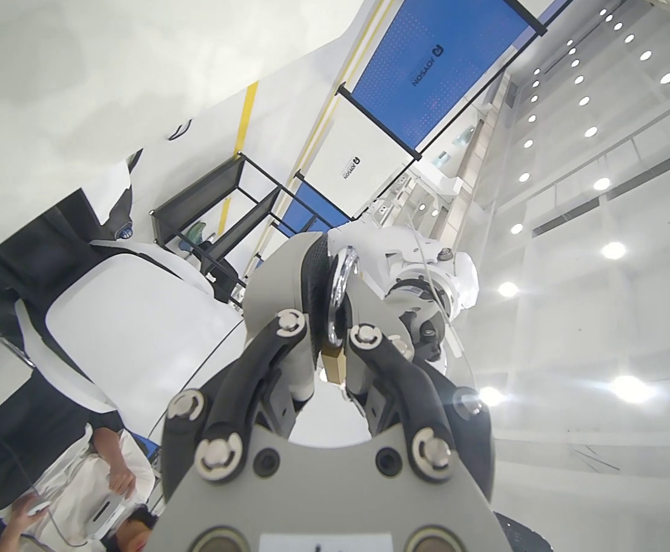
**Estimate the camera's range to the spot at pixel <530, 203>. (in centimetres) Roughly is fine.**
802

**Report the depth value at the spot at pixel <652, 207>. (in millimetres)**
5727

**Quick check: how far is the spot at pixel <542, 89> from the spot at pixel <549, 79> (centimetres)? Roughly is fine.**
35

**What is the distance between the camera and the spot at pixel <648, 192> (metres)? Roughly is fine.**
5.85

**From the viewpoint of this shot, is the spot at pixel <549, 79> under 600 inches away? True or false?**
True

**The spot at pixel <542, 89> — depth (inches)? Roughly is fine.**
331

